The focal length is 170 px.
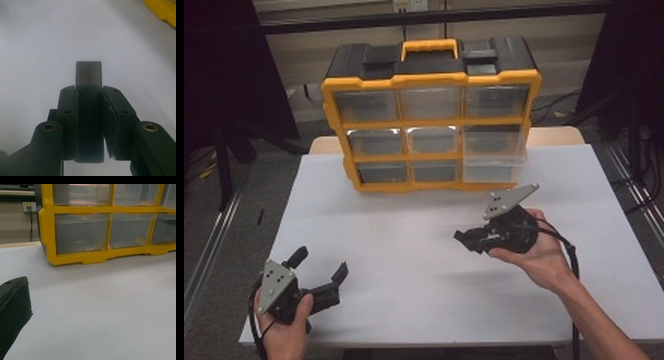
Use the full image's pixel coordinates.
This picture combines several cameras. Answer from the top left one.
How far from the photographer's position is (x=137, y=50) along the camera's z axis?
0.859 ft

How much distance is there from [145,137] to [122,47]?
0.711 feet

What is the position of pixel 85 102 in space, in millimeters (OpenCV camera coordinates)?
(-1, 9, 104)

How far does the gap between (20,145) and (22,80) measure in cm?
8.8

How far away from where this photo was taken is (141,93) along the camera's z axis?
225mm

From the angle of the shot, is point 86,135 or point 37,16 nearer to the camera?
point 86,135

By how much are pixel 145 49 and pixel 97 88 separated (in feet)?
0.612

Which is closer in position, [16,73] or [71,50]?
[16,73]

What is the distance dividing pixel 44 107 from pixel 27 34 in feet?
0.455

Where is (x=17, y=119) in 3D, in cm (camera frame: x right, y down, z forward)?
(-8.6, 3.9, 20.3)

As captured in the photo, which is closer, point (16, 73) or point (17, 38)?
point (16, 73)

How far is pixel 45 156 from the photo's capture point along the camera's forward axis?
54mm

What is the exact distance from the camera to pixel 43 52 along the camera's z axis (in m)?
0.257

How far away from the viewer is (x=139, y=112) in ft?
0.697

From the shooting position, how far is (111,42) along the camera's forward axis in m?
0.269

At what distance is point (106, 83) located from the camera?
232 millimetres

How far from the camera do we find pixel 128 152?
0.078 m
